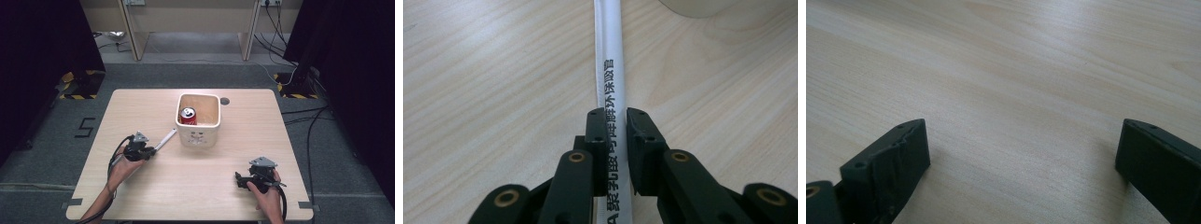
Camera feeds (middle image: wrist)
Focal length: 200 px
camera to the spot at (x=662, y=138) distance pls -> Roughly 7.6 cm from the viewpoint.
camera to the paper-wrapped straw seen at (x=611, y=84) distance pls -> Roughly 11.0 cm from the viewpoint.
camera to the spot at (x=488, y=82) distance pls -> Roughly 13.1 cm from the viewpoint.
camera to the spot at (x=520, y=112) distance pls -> Roughly 12.3 cm from the viewpoint.
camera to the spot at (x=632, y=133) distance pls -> Roughly 8.6 cm from the viewpoint.
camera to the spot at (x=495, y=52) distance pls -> Roughly 14.0 cm from the viewpoint.
